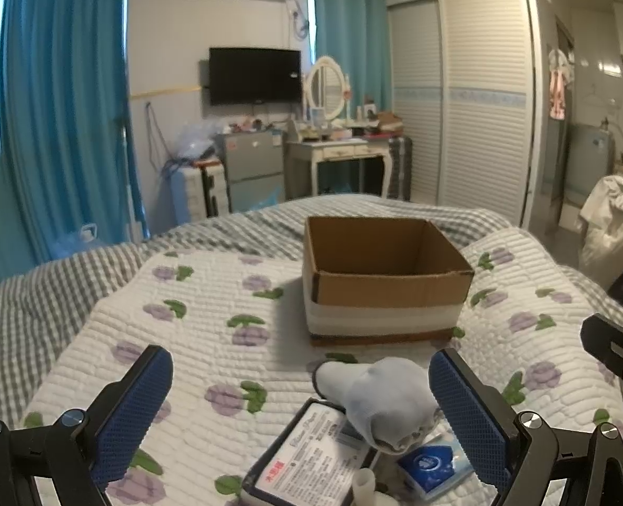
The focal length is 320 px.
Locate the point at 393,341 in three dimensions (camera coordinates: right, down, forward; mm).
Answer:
(111, 118, 415)

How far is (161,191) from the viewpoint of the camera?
6.675 feet

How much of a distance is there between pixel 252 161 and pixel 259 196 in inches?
9.42

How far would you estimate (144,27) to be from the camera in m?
1.567

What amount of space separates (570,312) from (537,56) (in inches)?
85.19

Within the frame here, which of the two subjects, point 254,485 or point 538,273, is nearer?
point 254,485

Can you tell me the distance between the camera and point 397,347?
41.2cm

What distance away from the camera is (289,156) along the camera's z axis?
7.710 ft

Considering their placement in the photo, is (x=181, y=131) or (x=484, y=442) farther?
(x=181, y=131)

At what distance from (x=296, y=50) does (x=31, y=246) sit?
7.733 feet

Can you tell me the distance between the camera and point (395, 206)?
83.5cm

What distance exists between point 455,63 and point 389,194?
126.1 centimetres

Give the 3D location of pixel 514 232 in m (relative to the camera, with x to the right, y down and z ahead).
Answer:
(0.403, -0.042, 0.555)

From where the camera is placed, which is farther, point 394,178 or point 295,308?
point 394,178

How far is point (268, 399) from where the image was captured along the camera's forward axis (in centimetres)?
33.0

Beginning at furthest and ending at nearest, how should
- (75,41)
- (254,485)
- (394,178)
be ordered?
(394,178)
(75,41)
(254,485)

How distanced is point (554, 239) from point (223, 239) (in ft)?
9.522

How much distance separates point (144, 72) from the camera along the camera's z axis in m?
1.698

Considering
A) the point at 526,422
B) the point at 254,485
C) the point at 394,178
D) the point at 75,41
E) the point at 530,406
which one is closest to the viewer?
the point at 526,422

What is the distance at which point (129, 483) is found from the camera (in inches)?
6.80

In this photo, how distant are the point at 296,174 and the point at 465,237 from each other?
74.22 inches

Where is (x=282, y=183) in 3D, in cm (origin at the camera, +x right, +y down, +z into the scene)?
(-19.8, -47.2, 217.1)

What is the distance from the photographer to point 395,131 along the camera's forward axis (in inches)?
96.30
